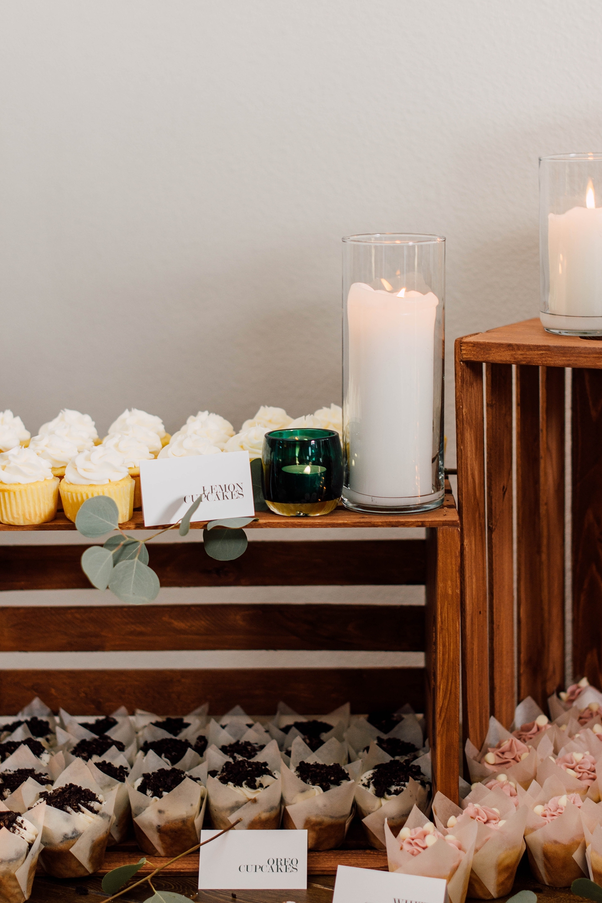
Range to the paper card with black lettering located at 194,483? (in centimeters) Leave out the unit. 93.5
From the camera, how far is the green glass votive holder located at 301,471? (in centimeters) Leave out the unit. 91.5
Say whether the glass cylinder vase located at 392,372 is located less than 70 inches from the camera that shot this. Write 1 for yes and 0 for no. 1
